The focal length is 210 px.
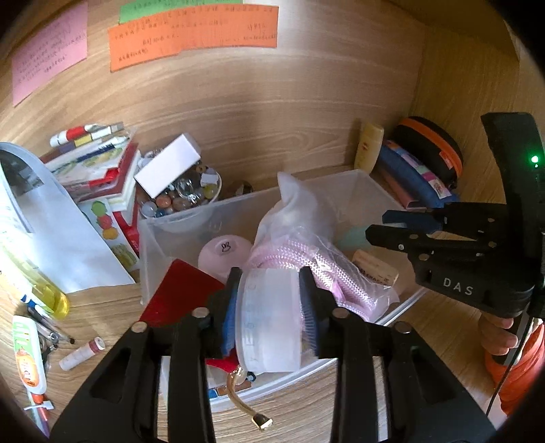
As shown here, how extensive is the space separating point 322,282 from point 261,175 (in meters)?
0.238

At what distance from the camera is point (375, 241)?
16.1 centimetres

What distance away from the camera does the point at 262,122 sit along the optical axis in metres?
0.276

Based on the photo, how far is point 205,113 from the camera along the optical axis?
0.773ft

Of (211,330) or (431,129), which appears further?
(431,129)

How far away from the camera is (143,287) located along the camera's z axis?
0.403 feet

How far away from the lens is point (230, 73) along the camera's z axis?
0.210m

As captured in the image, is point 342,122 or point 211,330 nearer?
point 211,330

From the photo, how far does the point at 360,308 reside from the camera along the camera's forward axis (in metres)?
0.133

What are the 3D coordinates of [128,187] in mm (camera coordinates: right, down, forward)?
(-146, -34, 176)

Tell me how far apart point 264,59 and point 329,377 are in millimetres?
360

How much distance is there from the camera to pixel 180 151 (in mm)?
192

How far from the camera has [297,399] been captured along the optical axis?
0.132 metres

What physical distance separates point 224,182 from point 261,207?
131 millimetres

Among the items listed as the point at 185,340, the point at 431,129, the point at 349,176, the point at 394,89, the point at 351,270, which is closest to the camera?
the point at 185,340

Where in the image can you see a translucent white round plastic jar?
(269, 320)

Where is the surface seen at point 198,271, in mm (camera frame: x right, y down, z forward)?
(-56, 38, 150)

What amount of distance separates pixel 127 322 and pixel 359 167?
0.430 meters

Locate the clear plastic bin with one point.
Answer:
[344, 184]
